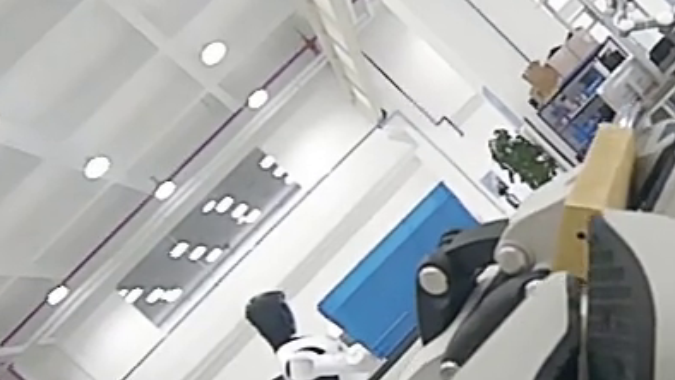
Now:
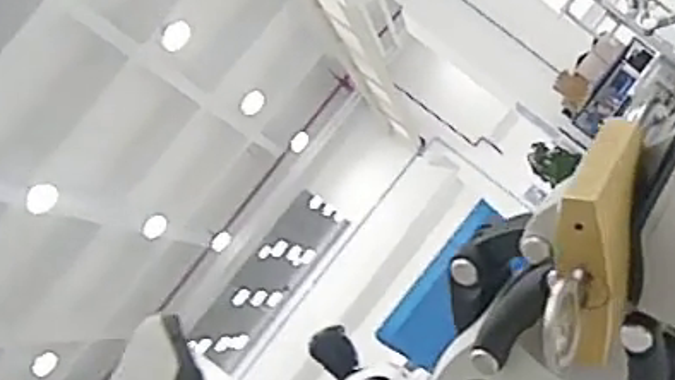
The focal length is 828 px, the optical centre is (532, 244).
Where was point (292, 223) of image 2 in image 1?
[240, 180]
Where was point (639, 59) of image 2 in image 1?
[612, 58]
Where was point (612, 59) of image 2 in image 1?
[585, 55]
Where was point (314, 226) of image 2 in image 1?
[263, 186]
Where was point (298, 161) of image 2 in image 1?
[254, 118]
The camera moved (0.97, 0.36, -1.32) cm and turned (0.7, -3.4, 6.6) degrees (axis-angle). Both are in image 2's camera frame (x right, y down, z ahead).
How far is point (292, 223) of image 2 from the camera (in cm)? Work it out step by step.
In image 1: (240, 180)
Lens distortion: small
With the camera's turn undone = (240, 180) rotated by (-0.7, 3.4, -6.6) degrees = (290, 222)
Disparity in x = 290 − 292 = -2 px, too small to triangulate
Depth by eye ≈ 753.4 cm
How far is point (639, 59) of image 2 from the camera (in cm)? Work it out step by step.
In image 1: (612, 58)
Lens distortion: small
With the camera's turn undone = (612, 58) rotated by (-0.7, 3.4, -6.6) degrees = (640, 57)
Disparity in y = 57 − 59 = -2 px, too small to triangulate
Depth by eye ≈ 590.0 cm
